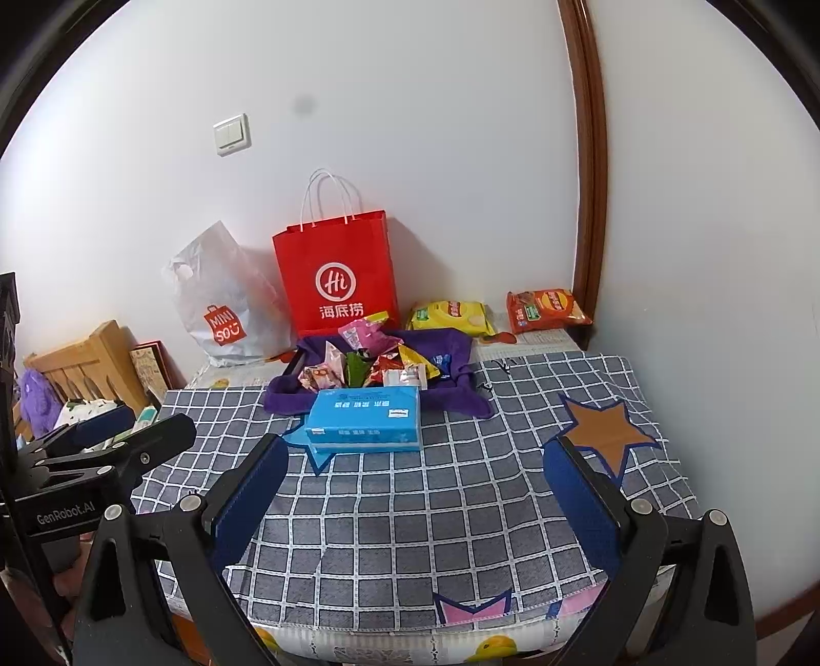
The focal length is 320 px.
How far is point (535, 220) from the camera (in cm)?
65.6
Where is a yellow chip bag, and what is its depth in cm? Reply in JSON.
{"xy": [468, 317], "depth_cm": 68.2}
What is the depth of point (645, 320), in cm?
50.1
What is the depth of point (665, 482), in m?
0.298
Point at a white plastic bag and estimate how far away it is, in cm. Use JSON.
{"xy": [231, 311], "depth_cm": 58.8}
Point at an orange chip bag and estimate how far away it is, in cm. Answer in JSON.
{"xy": [551, 308], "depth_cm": 68.1}
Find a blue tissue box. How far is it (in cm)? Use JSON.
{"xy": [377, 415], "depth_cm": 41.2}
